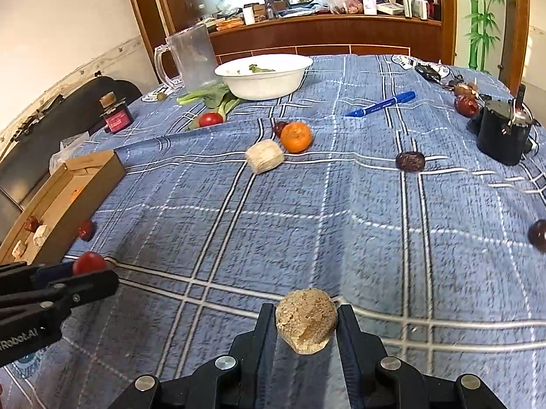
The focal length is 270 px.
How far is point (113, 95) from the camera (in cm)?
38.7
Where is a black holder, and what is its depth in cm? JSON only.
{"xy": [504, 132], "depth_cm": 18.7}
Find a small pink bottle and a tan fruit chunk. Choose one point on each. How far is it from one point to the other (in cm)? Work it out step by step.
Small pink bottle: pixel (116, 114), depth ~ 41.1 cm
Tan fruit chunk: pixel (306, 325), depth ~ 10.8 cm
Gap across the image ~ 49.2 cm
Depth gap = 41.1 - 10.8 = 30.3 cm
Distance = sqrt(gap across the image**2 + depth gap**2) = sqrt(49.2**2 + 30.3**2) = 57.8 cm
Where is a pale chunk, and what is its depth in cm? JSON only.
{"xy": [265, 156], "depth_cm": 23.7}
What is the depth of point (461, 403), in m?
0.06
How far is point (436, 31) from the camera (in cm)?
57.2
